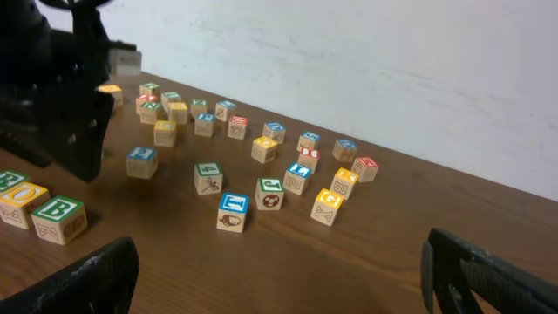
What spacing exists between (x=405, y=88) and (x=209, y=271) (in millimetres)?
485

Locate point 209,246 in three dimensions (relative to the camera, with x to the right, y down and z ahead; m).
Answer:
(-0.071, 0.097, 0.302)

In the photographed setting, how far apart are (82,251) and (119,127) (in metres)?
0.256

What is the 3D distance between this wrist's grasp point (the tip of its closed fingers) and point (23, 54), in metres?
0.199

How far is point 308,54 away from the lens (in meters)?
0.579

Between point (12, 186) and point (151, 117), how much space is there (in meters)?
0.237

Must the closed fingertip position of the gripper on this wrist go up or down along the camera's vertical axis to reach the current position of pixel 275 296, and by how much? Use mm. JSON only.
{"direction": "down", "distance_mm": 98}

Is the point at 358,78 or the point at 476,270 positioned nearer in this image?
the point at 476,270

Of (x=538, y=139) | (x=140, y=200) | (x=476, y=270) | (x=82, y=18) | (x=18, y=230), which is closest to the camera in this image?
(x=476, y=270)

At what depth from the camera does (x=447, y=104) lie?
1.760 feet

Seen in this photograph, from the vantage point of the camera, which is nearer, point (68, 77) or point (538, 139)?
point (68, 77)

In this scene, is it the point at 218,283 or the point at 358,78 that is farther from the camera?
the point at 358,78

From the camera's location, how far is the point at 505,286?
63 mm

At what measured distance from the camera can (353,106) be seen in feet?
1.958

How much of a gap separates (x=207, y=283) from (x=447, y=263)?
232mm

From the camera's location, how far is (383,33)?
52.0 cm

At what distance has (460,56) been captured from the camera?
0.495 meters

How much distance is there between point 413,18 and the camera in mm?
494

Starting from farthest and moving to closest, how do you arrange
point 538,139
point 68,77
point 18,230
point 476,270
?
point 538,139 → point 18,230 → point 68,77 → point 476,270

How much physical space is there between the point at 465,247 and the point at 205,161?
392mm

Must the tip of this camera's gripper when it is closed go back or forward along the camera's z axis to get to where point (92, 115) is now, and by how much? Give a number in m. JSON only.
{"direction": "forward", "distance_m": 0.122}

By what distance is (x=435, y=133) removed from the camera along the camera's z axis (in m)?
0.567

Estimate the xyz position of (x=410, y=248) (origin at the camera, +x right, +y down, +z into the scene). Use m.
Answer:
(0.171, 0.118, 0.359)

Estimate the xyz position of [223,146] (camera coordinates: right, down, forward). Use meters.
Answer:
(-0.089, -0.015, 0.481)

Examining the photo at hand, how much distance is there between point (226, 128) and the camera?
53.8cm

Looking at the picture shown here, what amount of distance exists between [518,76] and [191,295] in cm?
60.3

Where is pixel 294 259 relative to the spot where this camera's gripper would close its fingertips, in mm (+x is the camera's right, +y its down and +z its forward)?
(20, 78, 213)
